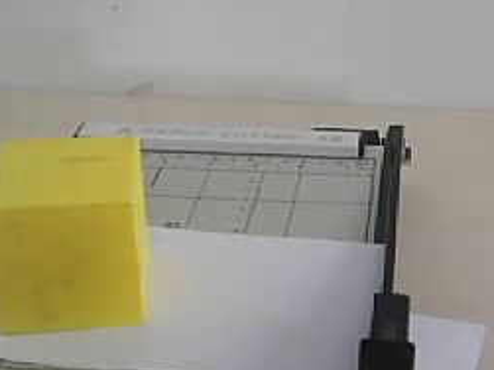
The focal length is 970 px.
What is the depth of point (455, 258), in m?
0.520
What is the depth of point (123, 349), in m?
0.394
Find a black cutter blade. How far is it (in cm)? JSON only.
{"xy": [386, 221], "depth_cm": 46.6}
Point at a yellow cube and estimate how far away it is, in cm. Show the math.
Pixel: (65, 235)
Opposite edges: (60, 137), (65, 328)
Apparent span = √((65 - 60)² + (328 - 137)²) = 191 px
Real span ≈ 8.2 cm
Distance = focal length × real span / apparent span = 970 × 8.2 / 191 = 41.6 cm
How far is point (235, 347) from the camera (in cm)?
39.4
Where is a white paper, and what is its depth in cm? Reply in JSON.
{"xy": [247, 302], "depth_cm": 42.0}
